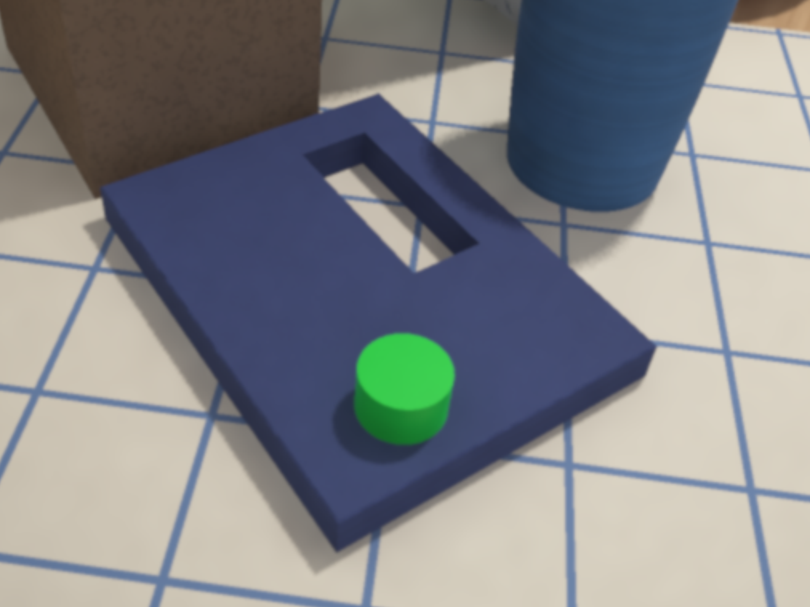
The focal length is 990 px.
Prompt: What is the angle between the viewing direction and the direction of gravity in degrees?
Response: around 43 deg

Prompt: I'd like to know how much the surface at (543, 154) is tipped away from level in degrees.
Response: around 85 deg

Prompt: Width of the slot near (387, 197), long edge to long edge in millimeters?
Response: around 23 mm

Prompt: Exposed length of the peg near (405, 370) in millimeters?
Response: around 13 mm

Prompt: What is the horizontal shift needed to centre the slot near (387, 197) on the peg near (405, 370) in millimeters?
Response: around 77 mm

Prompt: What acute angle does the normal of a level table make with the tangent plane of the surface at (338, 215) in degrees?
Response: around 90 deg

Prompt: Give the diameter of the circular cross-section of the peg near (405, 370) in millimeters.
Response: around 23 mm

